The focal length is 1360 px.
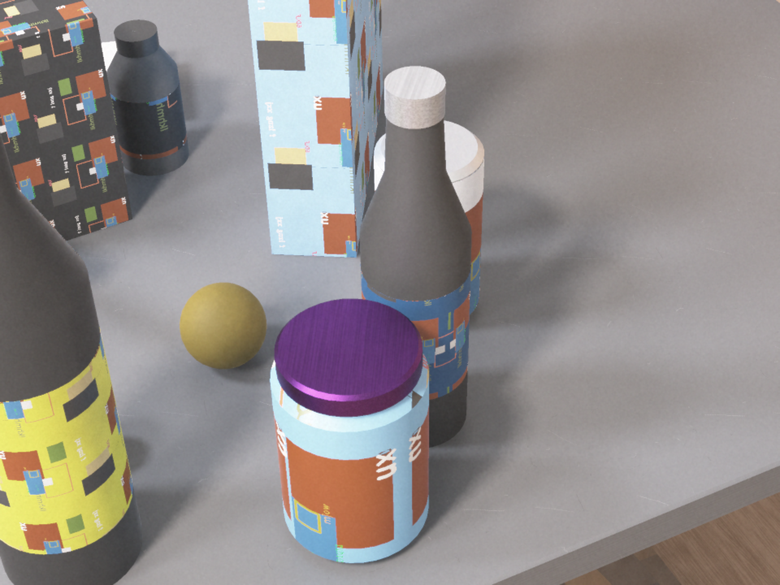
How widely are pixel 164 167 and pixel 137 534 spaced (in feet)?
1.139

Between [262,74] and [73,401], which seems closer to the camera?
[73,401]

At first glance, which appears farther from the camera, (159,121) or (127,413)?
(159,121)

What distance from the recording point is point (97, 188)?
3.056 ft

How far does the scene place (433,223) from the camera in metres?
0.696

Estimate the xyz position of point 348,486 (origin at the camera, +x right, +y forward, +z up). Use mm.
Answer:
(-21, 685, -97)

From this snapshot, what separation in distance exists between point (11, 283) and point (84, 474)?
122 mm

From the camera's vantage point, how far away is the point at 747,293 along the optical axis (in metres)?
0.892

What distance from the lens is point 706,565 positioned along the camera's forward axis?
1.608 metres

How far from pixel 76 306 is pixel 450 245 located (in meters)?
0.198

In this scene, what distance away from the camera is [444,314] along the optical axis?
730 mm

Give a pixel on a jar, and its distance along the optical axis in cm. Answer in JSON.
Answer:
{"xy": [352, 429], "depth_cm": 65.9}

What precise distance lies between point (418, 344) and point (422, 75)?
13.3 centimetres

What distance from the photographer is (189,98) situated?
3.538 ft

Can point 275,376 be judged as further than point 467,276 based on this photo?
No

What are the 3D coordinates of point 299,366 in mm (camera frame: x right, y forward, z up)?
(-44, 665, -36)

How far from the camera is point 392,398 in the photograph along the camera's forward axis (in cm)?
65.8

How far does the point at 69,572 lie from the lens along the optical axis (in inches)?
27.64
